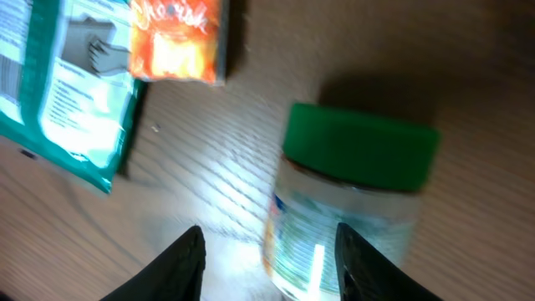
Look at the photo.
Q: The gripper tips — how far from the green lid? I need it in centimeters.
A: Looks like 5.2 cm.
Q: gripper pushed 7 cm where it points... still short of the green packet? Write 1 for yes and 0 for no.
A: 1
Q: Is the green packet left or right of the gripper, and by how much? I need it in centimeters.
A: Maybe 13.3 cm to the left.
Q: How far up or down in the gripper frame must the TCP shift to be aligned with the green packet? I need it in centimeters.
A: Shift 3.0 cm up to line up.
